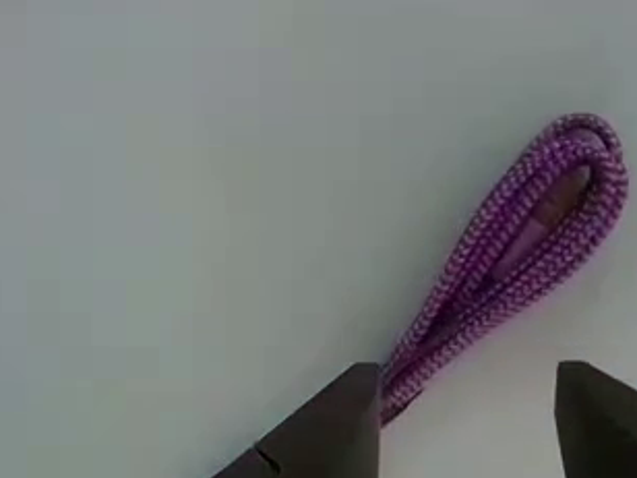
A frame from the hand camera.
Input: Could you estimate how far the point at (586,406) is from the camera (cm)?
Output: Estimated at 8.6 centimeters.
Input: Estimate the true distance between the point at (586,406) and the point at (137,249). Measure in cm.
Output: roughly 13.3 centimeters
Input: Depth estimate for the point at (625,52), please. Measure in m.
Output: Depth: 0.139 meters.
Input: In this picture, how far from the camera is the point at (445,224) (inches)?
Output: 6.3 inches from the camera.
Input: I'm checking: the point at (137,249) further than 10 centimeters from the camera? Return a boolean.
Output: True
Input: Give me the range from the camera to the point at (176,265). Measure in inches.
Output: 7.3 inches.
